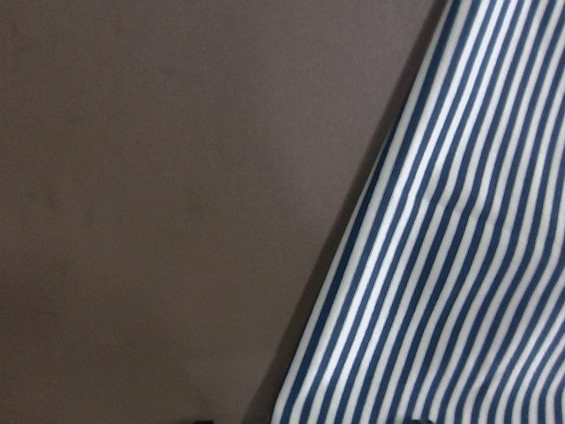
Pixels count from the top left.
[request] Let me know whether the spot at (493, 271) is farther from the camera than 200 mm.
a: No
b: Yes
[reply] a
[request] quick check: the spot at (525, 393) or the spot at (113, 93) closer to cam?
a: the spot at (113, 93)
b: the spot at (525, 393)
[reply] a
[request] Could you check which is nearer to the camera, the spot at (550, 368) or the spot at (12, 88)?
a: the spot at (550, 368)
b: the spot at (12, 88)
[reply] b
[request] So how far away from us is the spot at (207, 307) in this picture?
a: 80 mm
b: 145 mm
[reply] b
[request] Camera-to-spot at (256, 348) range?
a: 266 mm
b: 850 mm
c: 149 mm
d: 476 mm
[reply] c
[request] Compute the norm of the vector from the spot at (113, 93) to the spot at (493, 271).
a: 92 mm
b: 149 mm
[reply] b
